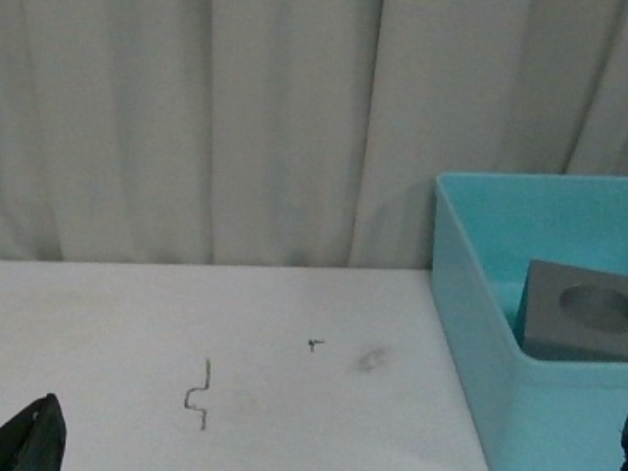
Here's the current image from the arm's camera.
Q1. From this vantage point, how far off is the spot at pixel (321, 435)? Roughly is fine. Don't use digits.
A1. Four hundred forty-one millimetres.

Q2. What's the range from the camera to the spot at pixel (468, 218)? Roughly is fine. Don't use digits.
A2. Five hundred sixty-eight millimetres.

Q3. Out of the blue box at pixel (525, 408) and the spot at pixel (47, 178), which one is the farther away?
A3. The spot at pixel (47, 178).

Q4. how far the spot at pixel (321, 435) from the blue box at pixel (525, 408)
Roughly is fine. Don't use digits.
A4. One hundred thirty-one millimetres.

